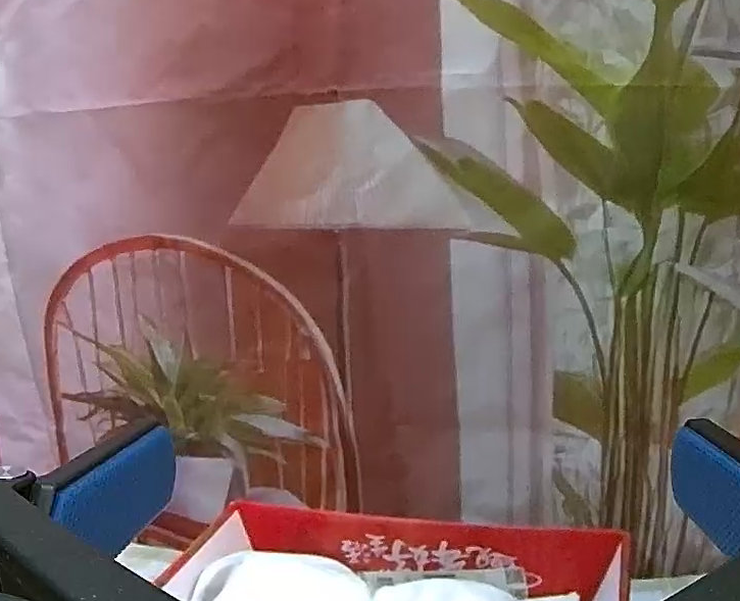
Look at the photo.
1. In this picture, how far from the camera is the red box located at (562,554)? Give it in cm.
51.6 centimeters.
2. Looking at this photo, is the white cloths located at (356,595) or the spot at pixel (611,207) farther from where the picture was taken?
It's the spot at pixel (611,207).
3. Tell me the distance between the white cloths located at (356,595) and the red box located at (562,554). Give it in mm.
Around 151 millimeters, point to point.
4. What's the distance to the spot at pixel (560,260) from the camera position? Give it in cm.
67.8 centimeters, roughly.
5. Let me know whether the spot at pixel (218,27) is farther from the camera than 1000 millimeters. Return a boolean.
False
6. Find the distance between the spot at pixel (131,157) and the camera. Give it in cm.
Approximately 80.0 centimeters.
